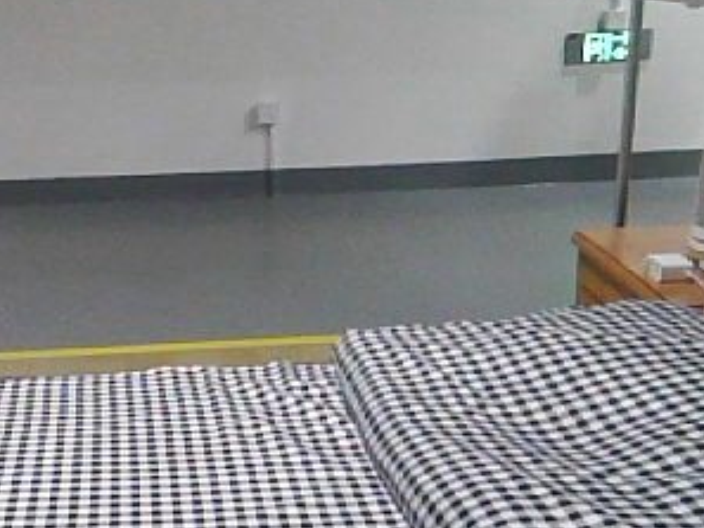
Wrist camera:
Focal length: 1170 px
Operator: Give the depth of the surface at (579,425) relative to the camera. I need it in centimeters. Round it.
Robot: 124 cm
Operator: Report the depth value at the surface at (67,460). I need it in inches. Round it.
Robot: 50 in
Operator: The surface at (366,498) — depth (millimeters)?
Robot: 1196 mm
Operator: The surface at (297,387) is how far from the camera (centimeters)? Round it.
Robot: 153 cm
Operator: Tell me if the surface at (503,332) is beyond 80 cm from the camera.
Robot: yes
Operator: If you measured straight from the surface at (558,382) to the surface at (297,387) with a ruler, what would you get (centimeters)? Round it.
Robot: 35 cm
